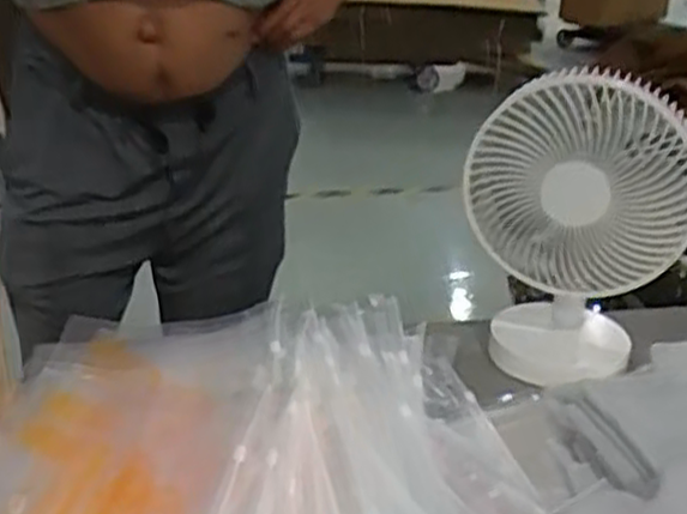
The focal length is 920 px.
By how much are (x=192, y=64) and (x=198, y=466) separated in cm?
55.4

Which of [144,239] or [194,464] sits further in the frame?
[144,239]

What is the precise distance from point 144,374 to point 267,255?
0.507 m

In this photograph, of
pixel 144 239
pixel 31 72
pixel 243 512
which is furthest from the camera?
pixel 144 239

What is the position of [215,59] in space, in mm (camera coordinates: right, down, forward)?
(-147, -226, 1058)

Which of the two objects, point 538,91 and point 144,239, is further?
point 144,239

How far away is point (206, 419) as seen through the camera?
71.0 cm

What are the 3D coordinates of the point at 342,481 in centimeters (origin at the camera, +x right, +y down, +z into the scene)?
(-0.1, 15.4, 62.7)

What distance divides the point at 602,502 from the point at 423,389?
0.731 ft

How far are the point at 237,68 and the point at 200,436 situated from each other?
0.553 metres

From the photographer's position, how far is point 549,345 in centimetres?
84.0

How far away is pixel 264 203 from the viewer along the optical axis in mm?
1190

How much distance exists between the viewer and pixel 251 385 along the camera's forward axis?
73.7 cm

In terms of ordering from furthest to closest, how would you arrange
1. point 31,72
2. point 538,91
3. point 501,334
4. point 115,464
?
point 31,72
point 501,334
point 538,91
point 115,464

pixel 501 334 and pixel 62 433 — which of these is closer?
pixel 62 433

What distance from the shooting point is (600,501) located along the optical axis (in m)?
0.540

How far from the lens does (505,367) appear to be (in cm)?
80.9

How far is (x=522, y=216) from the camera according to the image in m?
0.775

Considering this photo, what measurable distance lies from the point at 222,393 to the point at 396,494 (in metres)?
0.196

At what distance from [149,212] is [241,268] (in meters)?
0.171

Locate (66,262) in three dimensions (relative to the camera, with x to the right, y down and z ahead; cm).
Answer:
(-35.5, 0.8, 117.1)

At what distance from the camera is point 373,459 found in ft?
2.095

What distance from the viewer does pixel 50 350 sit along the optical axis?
80.7cm
